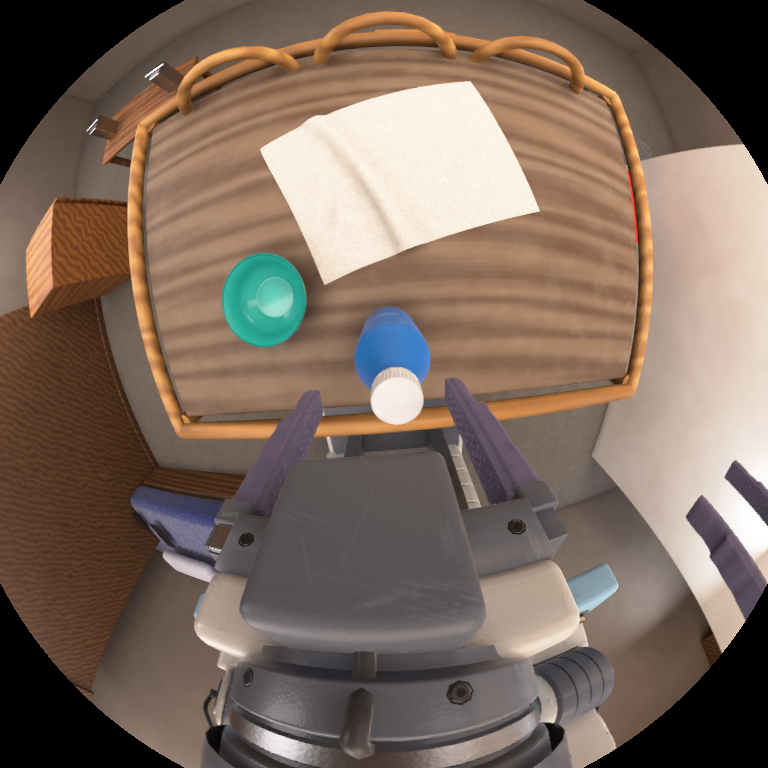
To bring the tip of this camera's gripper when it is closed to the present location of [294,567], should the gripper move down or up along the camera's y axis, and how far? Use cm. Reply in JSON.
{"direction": "down", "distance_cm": 1.7}

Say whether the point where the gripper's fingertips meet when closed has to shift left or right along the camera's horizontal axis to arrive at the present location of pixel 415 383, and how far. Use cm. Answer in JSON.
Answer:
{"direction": "right", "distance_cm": 2.0}

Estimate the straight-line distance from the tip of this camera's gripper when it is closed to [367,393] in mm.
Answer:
238

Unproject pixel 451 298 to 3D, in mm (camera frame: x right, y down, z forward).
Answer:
(96, -121, 347)

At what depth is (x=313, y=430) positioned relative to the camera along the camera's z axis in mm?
143

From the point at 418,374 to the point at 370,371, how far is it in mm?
38

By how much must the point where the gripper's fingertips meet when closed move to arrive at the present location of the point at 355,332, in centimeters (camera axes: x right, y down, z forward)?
(-4.0, -8.1, 19.9)

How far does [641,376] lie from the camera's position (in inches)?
36.25

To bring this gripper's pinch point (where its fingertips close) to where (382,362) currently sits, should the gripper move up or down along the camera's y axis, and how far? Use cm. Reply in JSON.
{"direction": "up", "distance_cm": 2.4}

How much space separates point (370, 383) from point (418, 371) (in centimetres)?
4.0

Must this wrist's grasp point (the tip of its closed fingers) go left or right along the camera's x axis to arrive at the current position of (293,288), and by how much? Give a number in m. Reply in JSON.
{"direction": "left", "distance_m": 0.125}

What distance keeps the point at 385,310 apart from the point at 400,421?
0.182 metres

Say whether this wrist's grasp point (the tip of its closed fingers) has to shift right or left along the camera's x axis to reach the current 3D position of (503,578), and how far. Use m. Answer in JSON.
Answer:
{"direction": "right", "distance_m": 0.025}

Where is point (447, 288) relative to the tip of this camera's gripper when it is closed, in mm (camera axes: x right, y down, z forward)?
(90, -142, 173)

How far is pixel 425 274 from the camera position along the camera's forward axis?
334mm

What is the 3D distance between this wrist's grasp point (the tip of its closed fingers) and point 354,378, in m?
0.232

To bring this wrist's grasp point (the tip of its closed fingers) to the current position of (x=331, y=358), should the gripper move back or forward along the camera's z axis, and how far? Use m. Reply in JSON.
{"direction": "forward", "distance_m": 0.214}

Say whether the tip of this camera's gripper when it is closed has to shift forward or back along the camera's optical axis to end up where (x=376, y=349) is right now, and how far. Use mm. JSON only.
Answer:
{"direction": "forward", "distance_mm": 39}

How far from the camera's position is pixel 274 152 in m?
0.251

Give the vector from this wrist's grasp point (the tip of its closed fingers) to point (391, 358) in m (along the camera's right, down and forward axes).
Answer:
(0.007, -0.027, 0.025)
